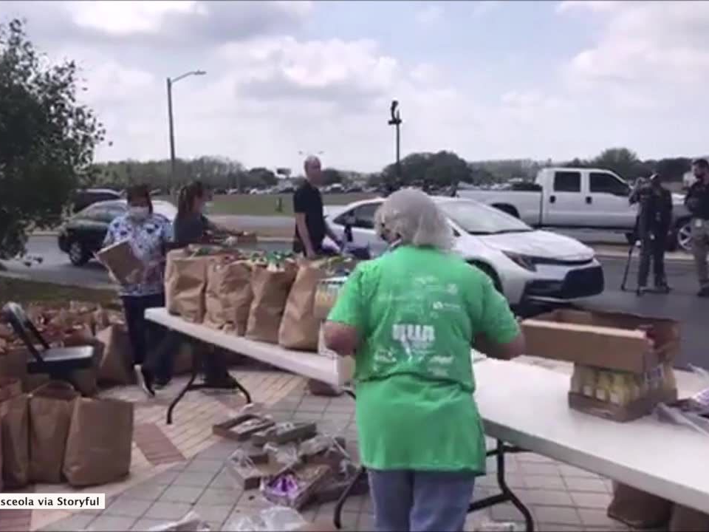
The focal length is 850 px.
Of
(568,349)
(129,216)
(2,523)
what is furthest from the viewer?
(129,216)

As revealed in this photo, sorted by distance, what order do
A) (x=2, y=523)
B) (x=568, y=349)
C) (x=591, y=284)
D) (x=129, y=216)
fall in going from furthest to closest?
(x=591, y=284)
(x=129, y=216)
(x=2, y=523)
(x=568, y=349)

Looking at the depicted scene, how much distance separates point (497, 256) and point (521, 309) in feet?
2.00

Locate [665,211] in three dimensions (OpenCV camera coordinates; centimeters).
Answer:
(160, -28, 445)

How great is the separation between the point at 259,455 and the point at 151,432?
0.94 meters

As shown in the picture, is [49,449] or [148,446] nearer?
[49,449]

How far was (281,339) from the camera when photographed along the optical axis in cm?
340

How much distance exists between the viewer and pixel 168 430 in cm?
443

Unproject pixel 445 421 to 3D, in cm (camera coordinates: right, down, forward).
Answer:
(23, 39, 215)

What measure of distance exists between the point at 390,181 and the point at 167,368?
113 inches

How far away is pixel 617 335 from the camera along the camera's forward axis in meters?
2.33

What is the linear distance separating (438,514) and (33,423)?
1940 mm

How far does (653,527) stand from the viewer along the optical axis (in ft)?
10.2

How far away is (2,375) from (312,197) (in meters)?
1.88

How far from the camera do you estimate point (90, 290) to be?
4293mm

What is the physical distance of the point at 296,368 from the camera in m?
3.18

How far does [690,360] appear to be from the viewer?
5.64 m

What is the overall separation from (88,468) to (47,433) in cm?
22

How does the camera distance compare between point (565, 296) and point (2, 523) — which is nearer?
point (2, 523)

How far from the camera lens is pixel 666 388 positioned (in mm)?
2523

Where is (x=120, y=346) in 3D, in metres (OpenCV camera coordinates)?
(-1.42, 0.49, 5.12)

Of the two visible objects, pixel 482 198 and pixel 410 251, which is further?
pixel 482 198

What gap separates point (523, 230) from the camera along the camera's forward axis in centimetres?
705
